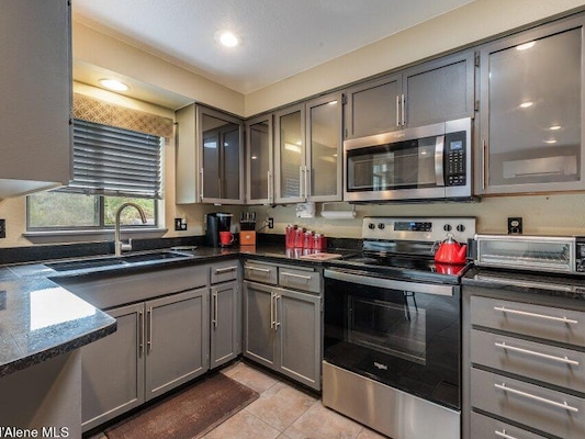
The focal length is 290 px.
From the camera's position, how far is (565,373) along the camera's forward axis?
1.17 meters

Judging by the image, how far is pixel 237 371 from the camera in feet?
7.80

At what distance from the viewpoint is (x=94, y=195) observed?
235 centimetres

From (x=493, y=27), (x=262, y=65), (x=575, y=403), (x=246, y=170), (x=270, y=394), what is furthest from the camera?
(x=246, y=170)

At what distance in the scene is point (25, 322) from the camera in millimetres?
840

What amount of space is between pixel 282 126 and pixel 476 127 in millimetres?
1577

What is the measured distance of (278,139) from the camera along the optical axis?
2.69m

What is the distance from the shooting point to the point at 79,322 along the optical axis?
32.6 inches

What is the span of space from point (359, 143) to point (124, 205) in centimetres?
182

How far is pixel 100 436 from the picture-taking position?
1.71 meters

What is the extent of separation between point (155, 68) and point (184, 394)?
7.99ft

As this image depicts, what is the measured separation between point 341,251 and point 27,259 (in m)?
2.20

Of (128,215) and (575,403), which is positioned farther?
(128,215)

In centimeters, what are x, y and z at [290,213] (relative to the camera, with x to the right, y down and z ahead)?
(-2, -6, 297)

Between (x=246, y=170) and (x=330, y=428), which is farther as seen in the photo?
(x=246, y=170)

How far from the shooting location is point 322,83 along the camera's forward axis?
241 centimetres

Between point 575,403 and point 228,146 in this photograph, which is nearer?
point 575,403

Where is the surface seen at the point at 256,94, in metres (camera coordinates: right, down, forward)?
(-0.36, -1.25, 2.93)

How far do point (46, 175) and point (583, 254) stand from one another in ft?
7.32

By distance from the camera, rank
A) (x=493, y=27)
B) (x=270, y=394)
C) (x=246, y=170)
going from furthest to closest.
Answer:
1. (x=246, y=170)
2. (x=270, y=394)
3. (x=493, y=27)

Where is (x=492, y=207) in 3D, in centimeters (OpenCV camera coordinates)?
(129, -8, 183)

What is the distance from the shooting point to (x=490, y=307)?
134cm

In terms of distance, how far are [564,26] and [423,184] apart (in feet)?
3.28
